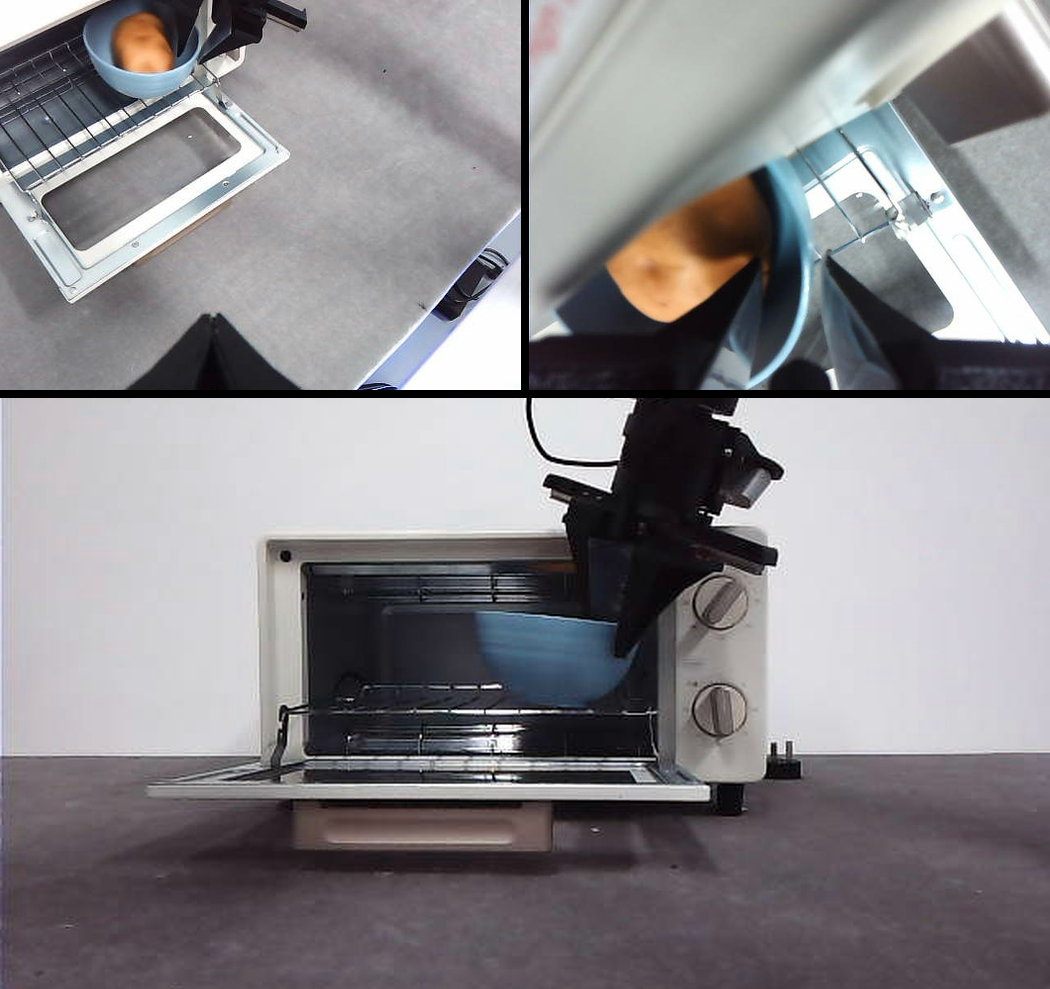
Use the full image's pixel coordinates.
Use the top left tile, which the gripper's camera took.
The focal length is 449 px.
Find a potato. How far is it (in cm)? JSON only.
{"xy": [144, 42], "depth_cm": 46.8}
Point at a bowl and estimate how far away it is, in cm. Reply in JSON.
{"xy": [110, 64], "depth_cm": 46.9}
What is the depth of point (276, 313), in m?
0.478
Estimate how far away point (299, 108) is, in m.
0.607
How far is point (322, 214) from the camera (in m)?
0.533
